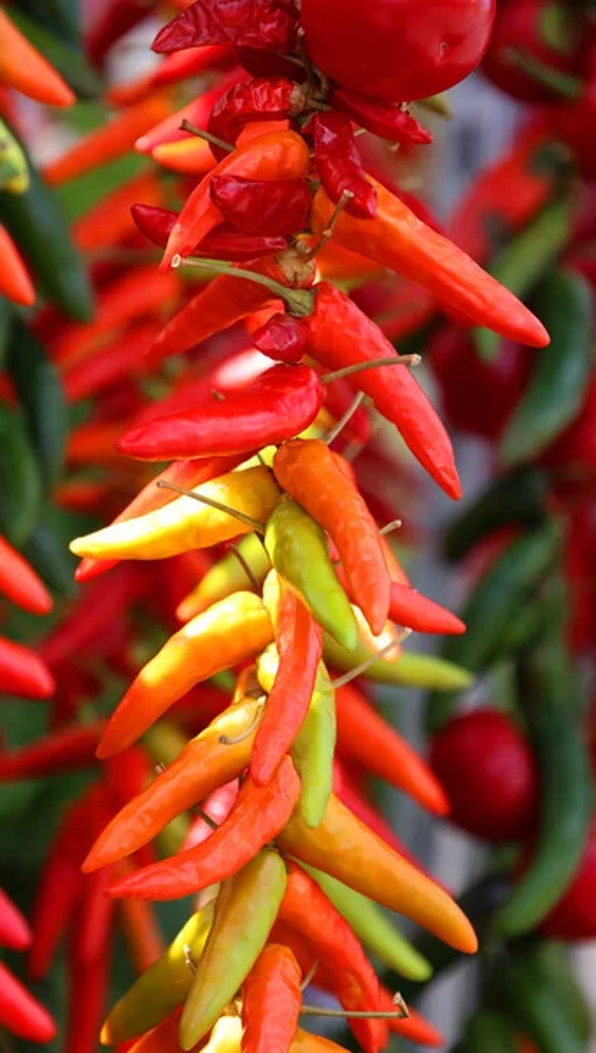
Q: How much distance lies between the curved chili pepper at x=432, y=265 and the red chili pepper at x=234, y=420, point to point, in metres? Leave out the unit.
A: 0.080
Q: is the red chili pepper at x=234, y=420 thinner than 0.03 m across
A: yes
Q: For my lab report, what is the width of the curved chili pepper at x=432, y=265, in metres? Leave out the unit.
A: 0.016
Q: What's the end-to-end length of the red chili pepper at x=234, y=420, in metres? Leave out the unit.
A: 0.060
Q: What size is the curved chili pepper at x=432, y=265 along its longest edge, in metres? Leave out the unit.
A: 0.081
